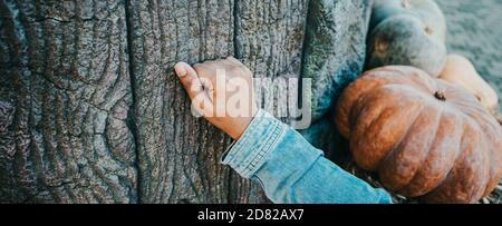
<question>Order the denim cuff at x=254, y=145 and the green pumpkin at x=406, y=46 by distance to the camera: which is closest?</question>
<answer>The denim cuff</answer>
<question>Order the surface at x=322, y=57 and the surface at x=86, y=102 by distance to the camera: which is closest?</question>
<answer>The surface at x=86, y=102</answer>
<question>What depth would a depth sensor at the camera report for the surface at x=131, y=164 (cm)? Roughly is fine.</question>
<answer>100 centimeters</answer>
<question>Estimate the distance between the camera and the surface at x=176, y=125. [cm] Roughly is fine.</question>
<answer>102 centimeters</answer>
<question>Please give distance of the green pumpkin at x=406, y=46 from the denim cuff at x=254, y=145. [cm] Roughly is fine.</question>
<answer>66 centimeters</answer>
